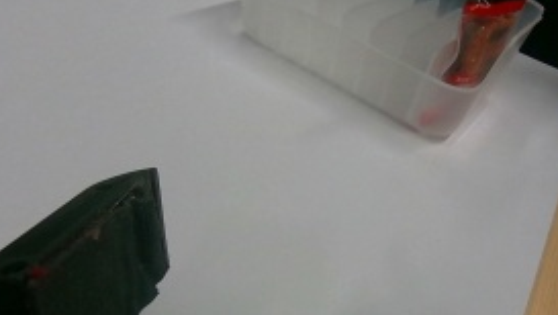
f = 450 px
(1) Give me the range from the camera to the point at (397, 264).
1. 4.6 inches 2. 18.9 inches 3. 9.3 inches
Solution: 3.
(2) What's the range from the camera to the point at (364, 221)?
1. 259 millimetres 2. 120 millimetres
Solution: 1.
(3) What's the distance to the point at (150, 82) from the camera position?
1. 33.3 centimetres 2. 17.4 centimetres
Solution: 1.
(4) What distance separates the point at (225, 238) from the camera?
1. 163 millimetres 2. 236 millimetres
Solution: 2.
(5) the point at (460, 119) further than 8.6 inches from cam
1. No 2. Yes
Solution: 2.
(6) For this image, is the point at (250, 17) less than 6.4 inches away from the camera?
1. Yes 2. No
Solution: 2.
